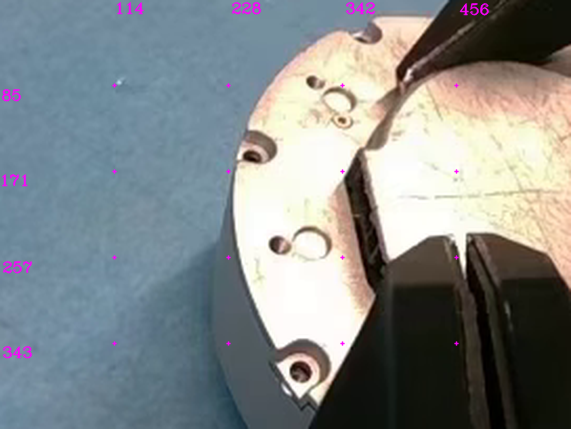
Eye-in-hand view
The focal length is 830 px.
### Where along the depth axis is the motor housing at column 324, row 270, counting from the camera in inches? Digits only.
4.5

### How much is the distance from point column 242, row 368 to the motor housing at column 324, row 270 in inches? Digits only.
0.7

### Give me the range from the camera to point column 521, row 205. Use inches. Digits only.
4.8

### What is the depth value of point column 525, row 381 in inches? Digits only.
2.7

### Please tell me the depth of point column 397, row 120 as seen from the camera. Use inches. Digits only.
5.0

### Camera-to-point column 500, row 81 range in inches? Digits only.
5.4

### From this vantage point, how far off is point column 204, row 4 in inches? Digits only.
7.9

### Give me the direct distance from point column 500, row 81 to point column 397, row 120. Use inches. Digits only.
0.9

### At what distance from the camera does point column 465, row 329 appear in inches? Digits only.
3.0

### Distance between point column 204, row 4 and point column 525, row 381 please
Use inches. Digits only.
6.0

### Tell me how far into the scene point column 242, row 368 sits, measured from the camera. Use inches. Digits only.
4.6

